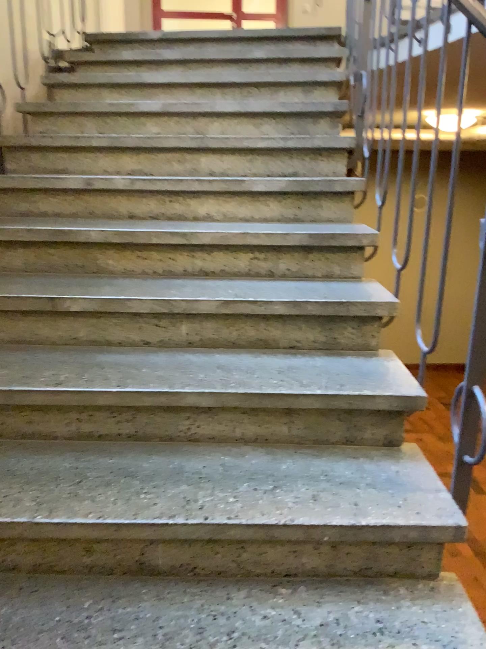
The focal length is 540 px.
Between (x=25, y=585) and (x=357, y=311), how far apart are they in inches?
43.4

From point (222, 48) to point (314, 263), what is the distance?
6.46ft

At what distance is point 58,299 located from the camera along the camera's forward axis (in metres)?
1.64

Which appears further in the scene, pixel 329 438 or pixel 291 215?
pixel 291 215

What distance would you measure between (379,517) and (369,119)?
147cm

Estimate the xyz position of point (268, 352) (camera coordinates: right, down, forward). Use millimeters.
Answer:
(80, 107, 1641)

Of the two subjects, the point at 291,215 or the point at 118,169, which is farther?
the point at 118,169

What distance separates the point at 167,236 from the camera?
2014mm

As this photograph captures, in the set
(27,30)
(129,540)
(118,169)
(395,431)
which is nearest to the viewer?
(129,540)

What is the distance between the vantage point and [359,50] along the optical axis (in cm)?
203

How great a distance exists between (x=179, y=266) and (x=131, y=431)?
0.65m

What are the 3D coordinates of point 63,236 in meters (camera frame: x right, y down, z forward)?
(-0.67, -0.31, 2.02)

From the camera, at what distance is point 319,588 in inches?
45.6

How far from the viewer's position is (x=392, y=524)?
1.14m

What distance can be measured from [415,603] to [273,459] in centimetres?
44

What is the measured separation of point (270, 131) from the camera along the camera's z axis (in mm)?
2506

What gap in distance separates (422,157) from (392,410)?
67 cm

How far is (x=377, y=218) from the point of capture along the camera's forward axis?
1826 millimetres

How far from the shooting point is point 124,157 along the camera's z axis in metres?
2.39

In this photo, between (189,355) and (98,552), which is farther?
(189,355)

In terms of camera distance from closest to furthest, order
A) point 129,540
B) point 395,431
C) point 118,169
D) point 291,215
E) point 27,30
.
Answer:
point 129,540 → point 395,431 → point 291,215 → point 118,169 → point 27,30

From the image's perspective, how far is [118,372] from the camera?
145 cm

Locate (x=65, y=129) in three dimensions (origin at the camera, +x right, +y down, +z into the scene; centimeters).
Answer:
(-83, -89, 254)
